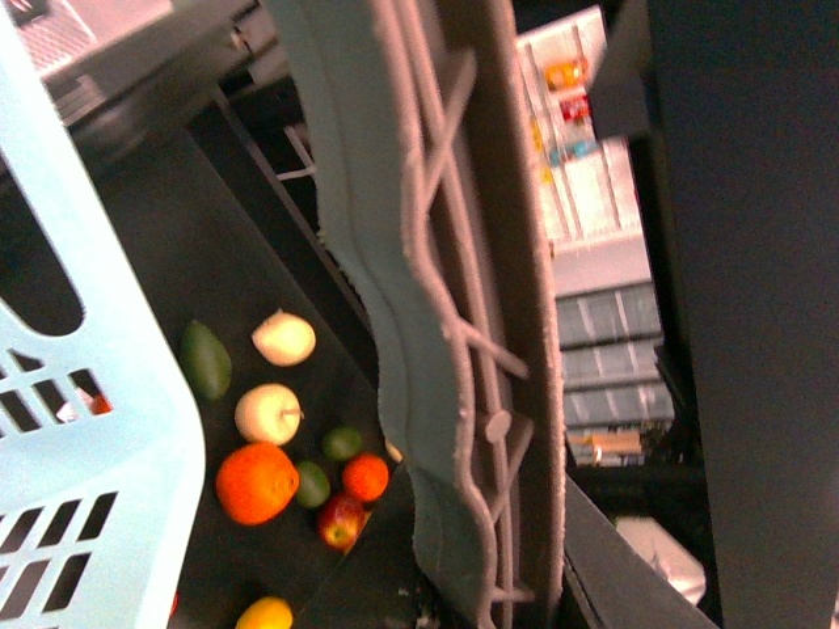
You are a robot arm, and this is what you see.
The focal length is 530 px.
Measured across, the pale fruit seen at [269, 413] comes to 8.4 centimetres.
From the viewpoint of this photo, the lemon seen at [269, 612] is 65.2 centimetres away.
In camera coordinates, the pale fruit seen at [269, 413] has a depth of 68.7 centimetres.
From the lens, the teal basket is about 23.4 centimetres away.
